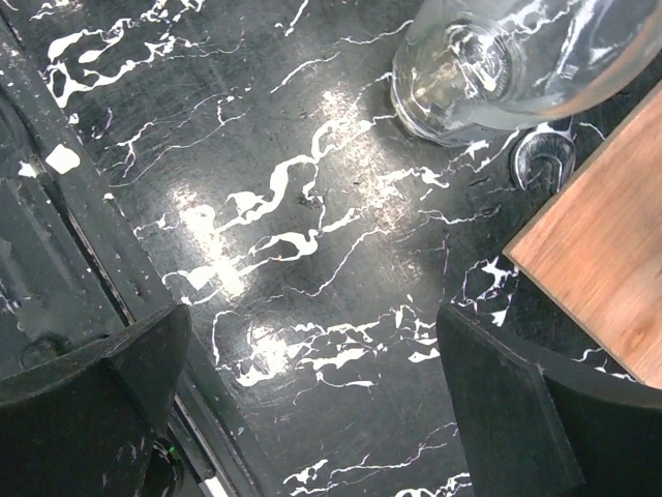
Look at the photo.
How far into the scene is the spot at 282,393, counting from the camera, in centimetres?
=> About 32.7 cm.
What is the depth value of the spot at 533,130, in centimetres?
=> It's 31.6 cm away.
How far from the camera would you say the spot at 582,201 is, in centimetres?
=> Roughly 31.2 cm.
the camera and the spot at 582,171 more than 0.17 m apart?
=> yep
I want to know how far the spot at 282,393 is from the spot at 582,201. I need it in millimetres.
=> Straight line: 251 mm.
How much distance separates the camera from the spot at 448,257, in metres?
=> Estimated at 0.323 m.
